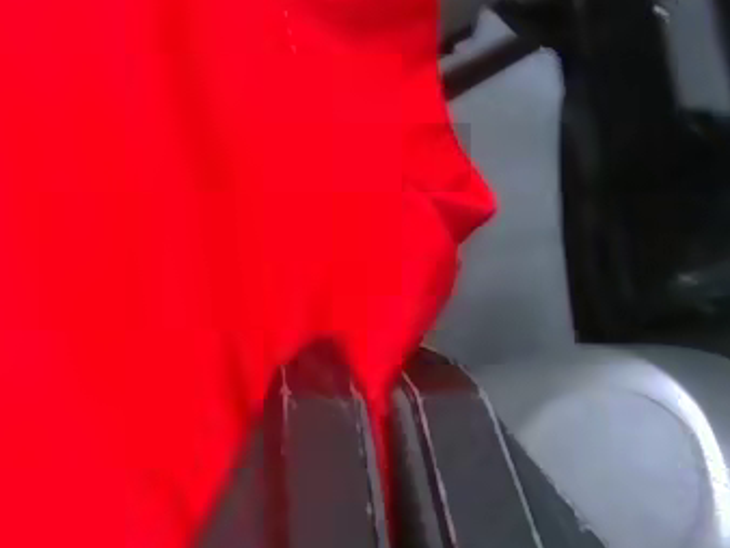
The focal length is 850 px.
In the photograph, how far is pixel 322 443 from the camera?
7.2 cm

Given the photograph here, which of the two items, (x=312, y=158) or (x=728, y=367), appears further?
(x=728, y=367)

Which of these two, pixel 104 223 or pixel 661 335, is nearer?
pixel 104 223

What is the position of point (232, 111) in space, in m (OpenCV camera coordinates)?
(-0.018, -0.022, 0.112)

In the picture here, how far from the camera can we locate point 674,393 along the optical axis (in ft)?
0.812

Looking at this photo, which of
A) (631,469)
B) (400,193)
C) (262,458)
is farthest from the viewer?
(631,469)

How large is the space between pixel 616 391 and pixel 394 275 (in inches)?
6.54

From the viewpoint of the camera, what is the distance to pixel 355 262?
0.308 feet

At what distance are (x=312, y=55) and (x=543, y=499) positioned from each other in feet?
0.218

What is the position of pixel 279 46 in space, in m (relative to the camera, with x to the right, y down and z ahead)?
(-0.011, -0.030, 0.112)

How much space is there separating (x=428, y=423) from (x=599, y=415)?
174mm

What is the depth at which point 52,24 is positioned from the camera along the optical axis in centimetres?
13.0

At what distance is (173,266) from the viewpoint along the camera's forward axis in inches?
4.39

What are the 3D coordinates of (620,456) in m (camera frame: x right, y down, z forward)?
(0.068, 0.049, 0.237)

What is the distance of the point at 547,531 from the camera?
0.067 metres

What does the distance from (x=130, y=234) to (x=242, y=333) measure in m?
0.025

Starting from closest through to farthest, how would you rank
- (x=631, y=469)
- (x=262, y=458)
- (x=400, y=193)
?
(x=262, y=458), (x=400, y=193), (x=631, y=469)

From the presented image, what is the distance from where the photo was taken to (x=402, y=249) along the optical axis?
0.093m

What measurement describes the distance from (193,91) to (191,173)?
0.039ft

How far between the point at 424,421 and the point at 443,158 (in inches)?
1.60

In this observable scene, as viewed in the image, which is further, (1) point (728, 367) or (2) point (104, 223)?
(1) point (728, 367)

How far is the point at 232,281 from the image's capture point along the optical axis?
0.347 ft

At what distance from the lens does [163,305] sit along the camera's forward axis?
0.111 meters
